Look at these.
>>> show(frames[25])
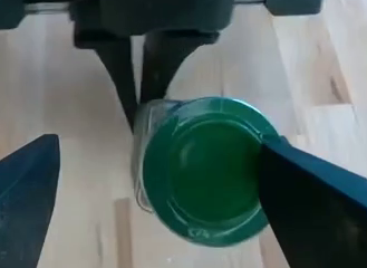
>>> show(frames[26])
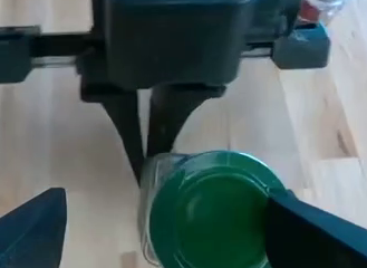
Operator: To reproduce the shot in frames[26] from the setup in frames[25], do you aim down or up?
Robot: Up.
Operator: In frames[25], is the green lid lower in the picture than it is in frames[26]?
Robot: No.
